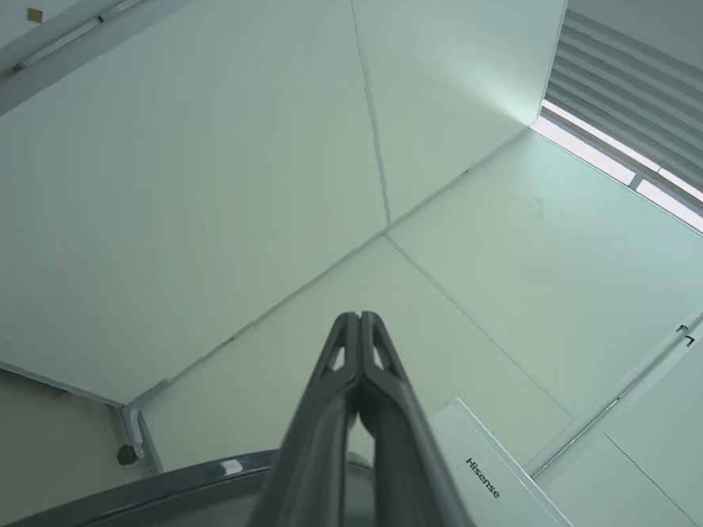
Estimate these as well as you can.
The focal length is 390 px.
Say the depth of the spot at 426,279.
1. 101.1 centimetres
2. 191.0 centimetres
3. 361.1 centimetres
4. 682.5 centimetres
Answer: 1
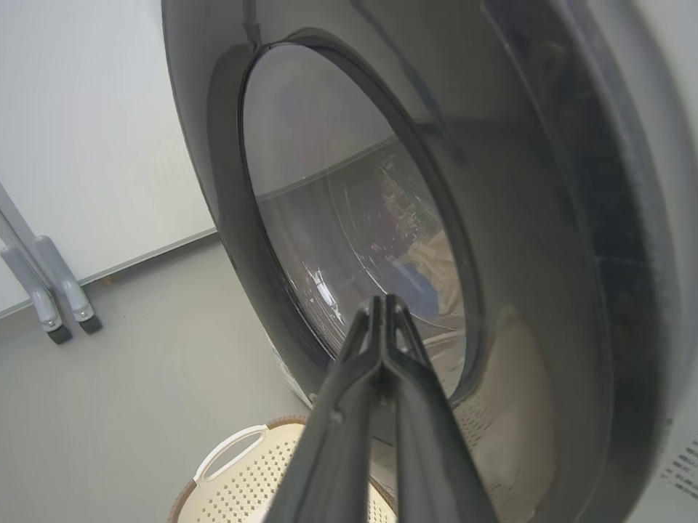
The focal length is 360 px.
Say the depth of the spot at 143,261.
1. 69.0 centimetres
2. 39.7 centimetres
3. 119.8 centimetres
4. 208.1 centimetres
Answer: 3
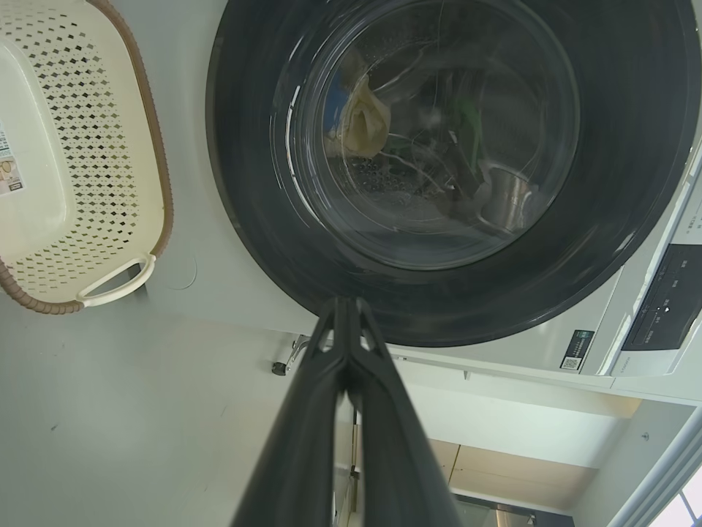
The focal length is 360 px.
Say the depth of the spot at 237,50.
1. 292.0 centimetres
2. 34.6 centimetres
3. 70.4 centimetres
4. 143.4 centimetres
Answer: 2
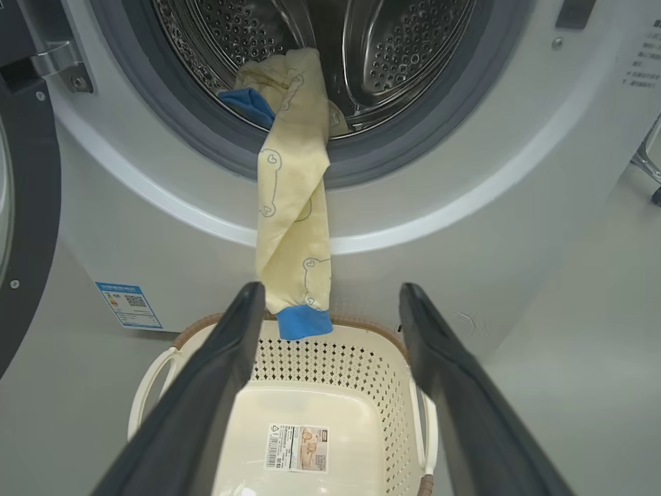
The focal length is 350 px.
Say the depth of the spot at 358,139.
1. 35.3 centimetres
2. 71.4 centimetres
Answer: 1
